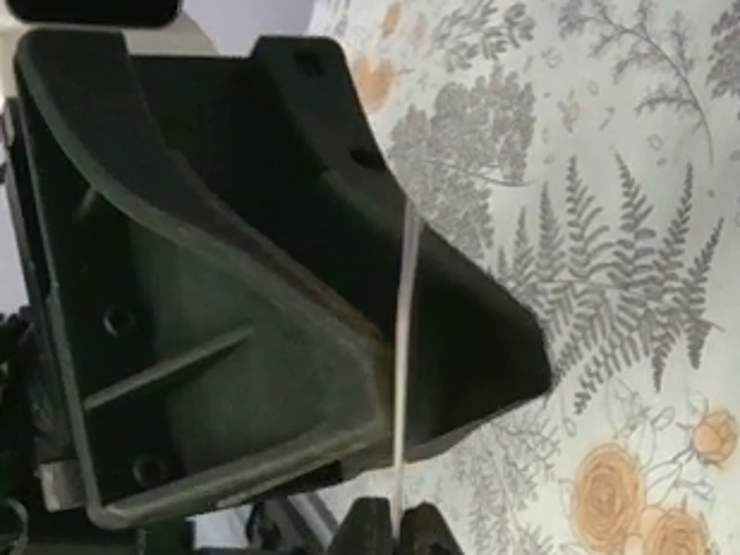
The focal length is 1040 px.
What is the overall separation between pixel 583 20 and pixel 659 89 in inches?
2.69

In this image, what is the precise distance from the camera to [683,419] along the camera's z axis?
13.11 inches

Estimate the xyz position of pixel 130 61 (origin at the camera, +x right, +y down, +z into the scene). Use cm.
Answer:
(-4.8, -4.3, 21.6)

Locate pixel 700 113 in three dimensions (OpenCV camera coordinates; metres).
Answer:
(0.112, -0.055, 0.355)

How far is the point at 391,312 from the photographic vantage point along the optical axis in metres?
0.180

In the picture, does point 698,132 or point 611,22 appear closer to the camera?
point 698,132

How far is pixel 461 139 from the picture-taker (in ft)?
1.676

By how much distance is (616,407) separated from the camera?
0.365m

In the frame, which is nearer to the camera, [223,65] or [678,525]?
[223,65]

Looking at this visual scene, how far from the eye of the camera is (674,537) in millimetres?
326

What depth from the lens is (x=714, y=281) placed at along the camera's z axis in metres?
0.333

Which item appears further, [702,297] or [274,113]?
[702,297]

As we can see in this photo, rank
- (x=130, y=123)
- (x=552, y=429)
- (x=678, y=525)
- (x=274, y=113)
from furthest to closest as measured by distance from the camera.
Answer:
1. (x=552, y=429)
2. (x=678, y=525)
3. (x=274, y=113)
4. (x=130, y=123)

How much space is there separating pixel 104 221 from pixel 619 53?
0.260 m

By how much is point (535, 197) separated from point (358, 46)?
0.838ft

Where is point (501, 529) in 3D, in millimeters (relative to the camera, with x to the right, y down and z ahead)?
(54, 104, 416)

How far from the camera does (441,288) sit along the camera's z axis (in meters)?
0.168

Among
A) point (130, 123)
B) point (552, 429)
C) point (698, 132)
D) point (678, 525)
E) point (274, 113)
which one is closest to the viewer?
point (130, 123)

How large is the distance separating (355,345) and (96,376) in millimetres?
70

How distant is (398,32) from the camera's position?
0.604 metres

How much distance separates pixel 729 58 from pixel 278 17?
0.473 meters

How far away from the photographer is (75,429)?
20.3 centimetres

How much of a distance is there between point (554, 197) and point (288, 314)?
11.09 inches
